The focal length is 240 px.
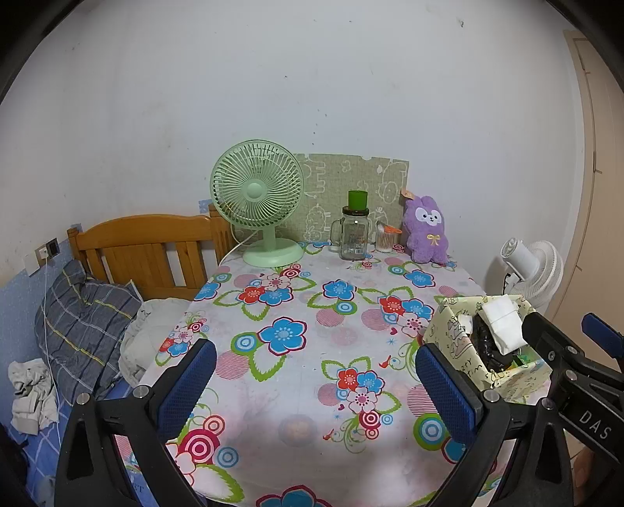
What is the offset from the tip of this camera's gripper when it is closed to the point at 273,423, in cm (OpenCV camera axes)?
(-5.0, 15.3, 12.4)

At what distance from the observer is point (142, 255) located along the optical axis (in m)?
0.774

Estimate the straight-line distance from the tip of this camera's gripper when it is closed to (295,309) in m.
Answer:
0.340

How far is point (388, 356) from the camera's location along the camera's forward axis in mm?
355

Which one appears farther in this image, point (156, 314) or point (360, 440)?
point (156, 314)

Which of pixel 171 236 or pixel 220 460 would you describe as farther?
pixel 171 236

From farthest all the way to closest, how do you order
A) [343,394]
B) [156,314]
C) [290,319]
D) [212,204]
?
[212,204] → [156,314] → [290,319] → [343,394]

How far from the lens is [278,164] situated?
47.5cm

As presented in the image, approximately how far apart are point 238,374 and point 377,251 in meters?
0.549

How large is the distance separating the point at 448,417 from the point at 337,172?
0.716 m

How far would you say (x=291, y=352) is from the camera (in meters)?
0.366

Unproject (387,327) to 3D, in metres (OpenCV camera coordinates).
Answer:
(0.132, 0.099, 0.418)

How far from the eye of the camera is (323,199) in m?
0.727

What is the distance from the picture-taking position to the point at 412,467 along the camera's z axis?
19.1 centimetres

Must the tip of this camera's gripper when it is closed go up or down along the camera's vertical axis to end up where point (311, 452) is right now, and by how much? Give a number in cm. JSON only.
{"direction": "down", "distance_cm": 17.2}

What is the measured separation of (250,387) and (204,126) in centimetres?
73.9

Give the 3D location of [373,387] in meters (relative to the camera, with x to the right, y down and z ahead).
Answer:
(0.082, 0.161, 0.305)

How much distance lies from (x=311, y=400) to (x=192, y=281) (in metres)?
0.726

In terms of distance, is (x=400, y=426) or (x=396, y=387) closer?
(x=400, y=426)

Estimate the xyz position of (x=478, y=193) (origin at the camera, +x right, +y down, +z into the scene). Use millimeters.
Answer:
(591, -287, 686)

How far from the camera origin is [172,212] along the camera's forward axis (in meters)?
0.730

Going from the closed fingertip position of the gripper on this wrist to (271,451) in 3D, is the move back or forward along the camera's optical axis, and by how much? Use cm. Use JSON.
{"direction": "forward", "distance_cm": 8.9}

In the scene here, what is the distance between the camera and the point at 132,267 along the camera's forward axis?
2.620ft

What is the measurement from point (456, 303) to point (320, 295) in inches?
11.06

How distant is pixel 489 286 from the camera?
863mm

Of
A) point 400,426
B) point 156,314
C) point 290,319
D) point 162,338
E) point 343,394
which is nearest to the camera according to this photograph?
point 400,426

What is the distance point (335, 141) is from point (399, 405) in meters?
0.679
